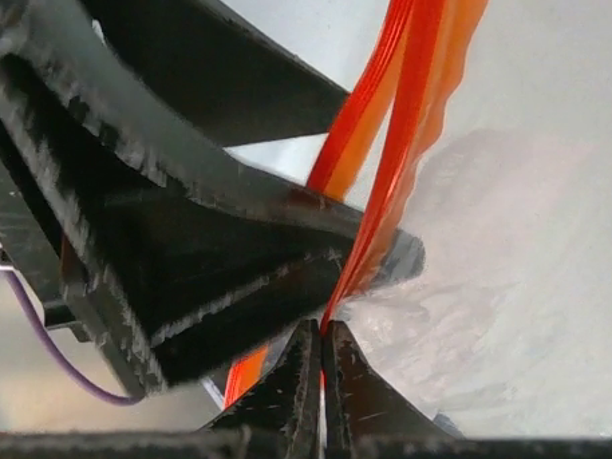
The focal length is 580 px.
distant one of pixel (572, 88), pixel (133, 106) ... pixel (572, 88)
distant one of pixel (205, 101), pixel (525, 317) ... pixel (525, 317)
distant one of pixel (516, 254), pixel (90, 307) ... pixel (516, 254)
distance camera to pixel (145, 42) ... 7.1 inches
